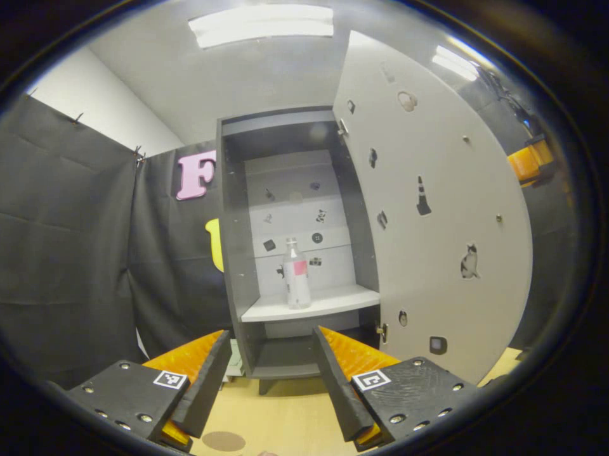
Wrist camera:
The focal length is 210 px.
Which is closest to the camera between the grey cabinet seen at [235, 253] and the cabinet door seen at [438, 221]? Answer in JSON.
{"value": "cabinet door"}
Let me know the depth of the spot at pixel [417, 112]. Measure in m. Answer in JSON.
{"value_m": 0.208}
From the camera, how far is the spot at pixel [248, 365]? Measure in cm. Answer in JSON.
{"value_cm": 40.2}
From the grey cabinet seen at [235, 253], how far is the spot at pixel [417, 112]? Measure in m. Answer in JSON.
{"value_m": 0.524}
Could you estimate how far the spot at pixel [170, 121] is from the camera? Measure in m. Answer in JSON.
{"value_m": 2.027}
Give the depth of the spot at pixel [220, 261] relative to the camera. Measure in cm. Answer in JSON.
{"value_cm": 88.5}
